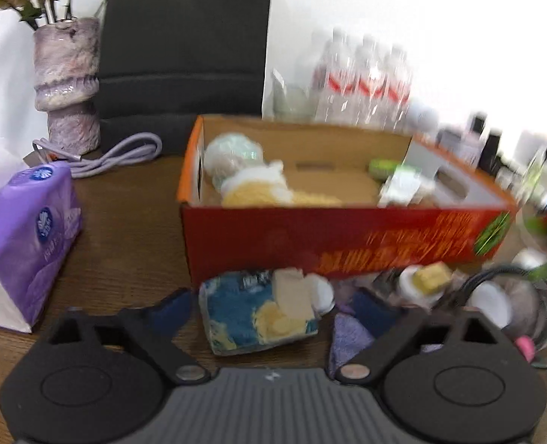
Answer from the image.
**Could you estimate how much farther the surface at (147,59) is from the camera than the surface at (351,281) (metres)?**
0.121 metres

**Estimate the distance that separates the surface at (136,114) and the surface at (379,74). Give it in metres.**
0.431 metres

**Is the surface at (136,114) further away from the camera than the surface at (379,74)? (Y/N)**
N

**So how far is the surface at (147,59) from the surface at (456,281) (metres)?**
0.457 metres

